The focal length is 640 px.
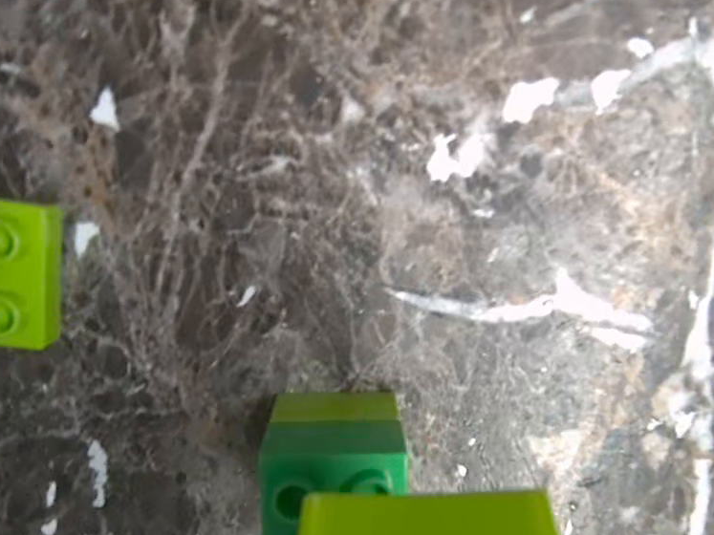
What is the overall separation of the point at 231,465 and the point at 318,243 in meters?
0.061

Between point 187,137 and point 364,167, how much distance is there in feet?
0.138

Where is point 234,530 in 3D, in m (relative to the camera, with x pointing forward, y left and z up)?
(0.175, 0.033, -0.069)

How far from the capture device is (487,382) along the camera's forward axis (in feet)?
0.558

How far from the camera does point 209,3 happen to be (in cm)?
15.9

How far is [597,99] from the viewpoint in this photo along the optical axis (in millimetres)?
161

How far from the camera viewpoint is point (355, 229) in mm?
165

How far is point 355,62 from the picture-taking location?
160mm

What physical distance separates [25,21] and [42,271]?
52mm

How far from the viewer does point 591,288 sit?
16.7 cm

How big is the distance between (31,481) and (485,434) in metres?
0.122

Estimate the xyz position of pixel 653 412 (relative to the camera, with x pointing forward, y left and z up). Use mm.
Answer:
(171, -84, -38)

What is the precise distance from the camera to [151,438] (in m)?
0.172

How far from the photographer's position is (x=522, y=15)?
159 mm

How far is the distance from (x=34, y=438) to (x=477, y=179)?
0.426 ft

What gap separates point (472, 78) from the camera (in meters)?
0.160

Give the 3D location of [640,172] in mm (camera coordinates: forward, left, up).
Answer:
(163, -73, 22)

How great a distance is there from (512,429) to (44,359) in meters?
0.123
